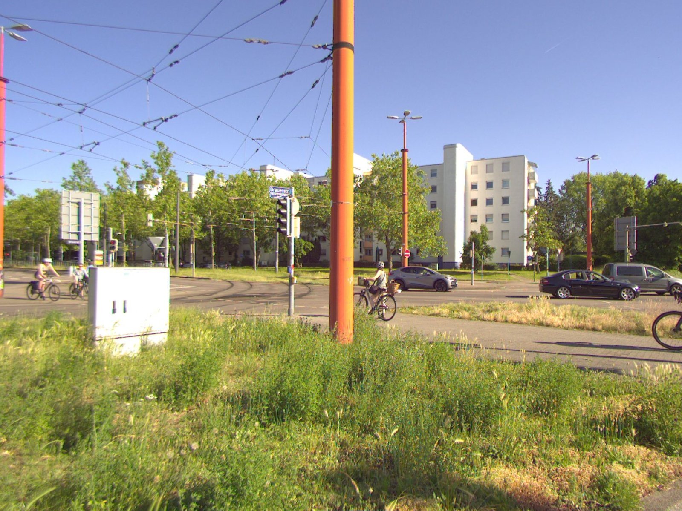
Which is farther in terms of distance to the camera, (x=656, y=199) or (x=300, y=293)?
(x=656, y=199)

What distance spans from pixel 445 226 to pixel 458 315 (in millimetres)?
60176

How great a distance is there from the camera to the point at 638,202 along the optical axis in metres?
61.5

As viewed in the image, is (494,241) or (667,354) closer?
(667,354)

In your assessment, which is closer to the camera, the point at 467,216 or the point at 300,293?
the point at 300,293

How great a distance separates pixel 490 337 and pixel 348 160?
450 cm

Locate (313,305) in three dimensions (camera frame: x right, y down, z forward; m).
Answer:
(-1.01, 1.77, 15.69)

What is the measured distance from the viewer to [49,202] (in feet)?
210

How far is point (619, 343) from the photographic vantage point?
765 cm

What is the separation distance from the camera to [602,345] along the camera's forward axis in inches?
292

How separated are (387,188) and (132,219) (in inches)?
1767

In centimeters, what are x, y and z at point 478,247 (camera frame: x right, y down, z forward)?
(1989, -111, 5979)

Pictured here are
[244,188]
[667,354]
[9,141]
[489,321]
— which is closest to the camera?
[667,354]

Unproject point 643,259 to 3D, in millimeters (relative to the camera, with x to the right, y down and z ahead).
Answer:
(41667, 482, 55411)

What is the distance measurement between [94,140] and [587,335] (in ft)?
51.3

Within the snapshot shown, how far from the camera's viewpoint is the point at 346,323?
7.70m

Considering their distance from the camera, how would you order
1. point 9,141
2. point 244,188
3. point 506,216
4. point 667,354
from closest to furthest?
point 667,354 < point 9,141 < point 244,188 < point 506,216

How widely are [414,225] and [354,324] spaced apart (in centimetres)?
5342

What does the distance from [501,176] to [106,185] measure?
190ft

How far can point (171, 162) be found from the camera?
158ft

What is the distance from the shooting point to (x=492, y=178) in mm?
70251

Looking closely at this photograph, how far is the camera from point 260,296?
66.5 feet

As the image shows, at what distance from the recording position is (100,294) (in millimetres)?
6712
